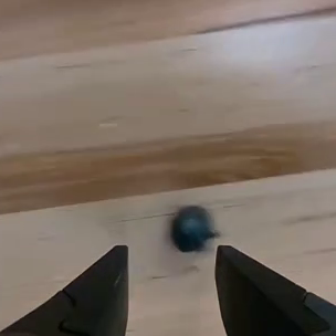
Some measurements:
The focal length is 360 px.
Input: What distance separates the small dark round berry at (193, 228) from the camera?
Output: 118 mm
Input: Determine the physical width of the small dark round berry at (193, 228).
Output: 15 mm
